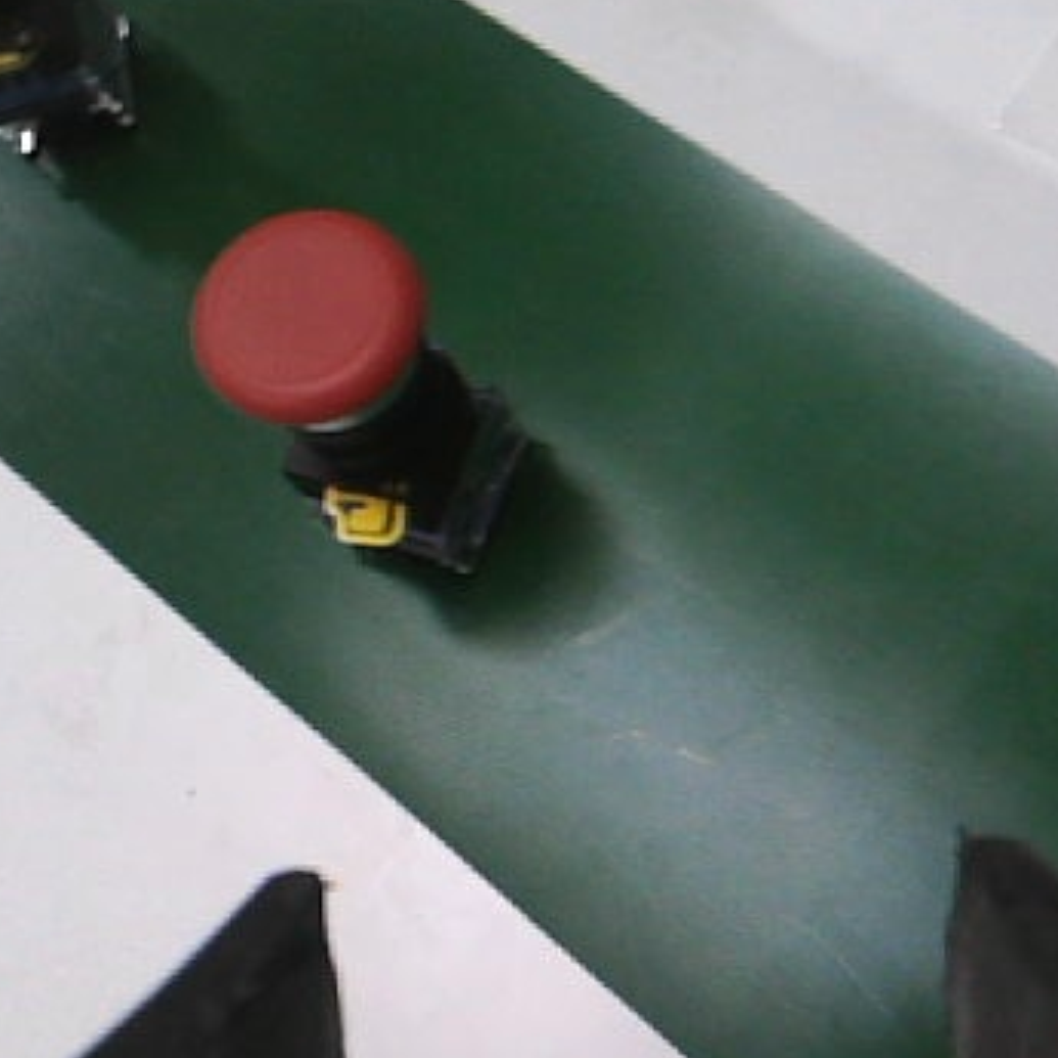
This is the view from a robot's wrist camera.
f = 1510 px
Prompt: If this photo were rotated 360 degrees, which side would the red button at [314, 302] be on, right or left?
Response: Left.

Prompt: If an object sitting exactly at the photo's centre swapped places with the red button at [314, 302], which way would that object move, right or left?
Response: Left.

